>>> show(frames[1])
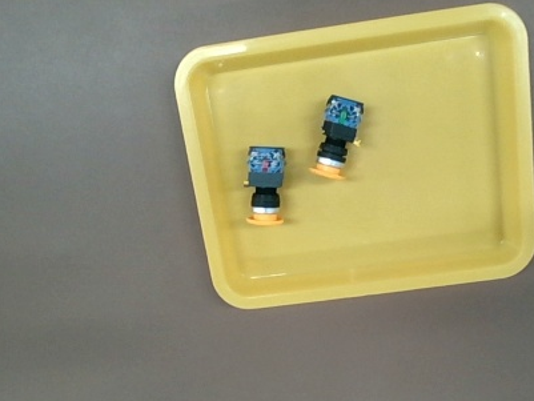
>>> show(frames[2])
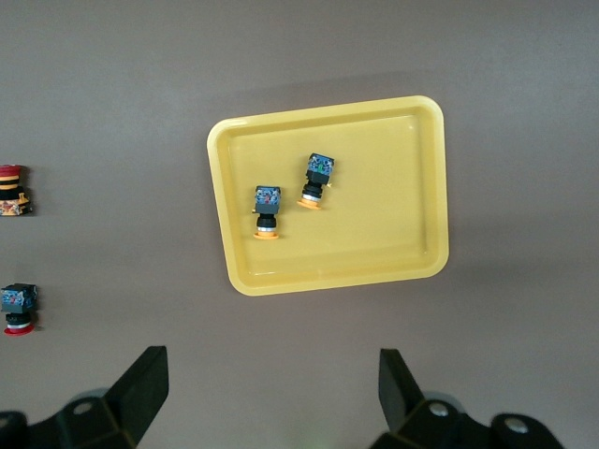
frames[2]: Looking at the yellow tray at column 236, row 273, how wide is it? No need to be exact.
Around 0.34 m.
